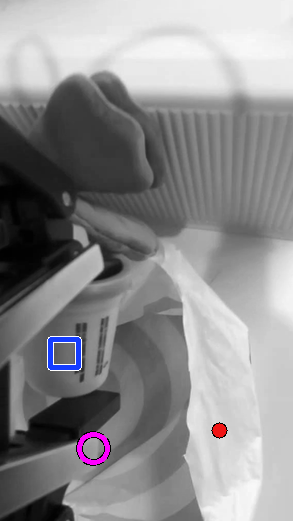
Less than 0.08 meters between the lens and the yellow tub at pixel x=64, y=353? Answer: no
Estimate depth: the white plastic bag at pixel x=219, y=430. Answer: 0.236 meters
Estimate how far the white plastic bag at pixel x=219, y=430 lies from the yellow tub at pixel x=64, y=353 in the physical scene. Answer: 0.136 meters
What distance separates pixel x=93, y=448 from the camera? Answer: 0.129 meters
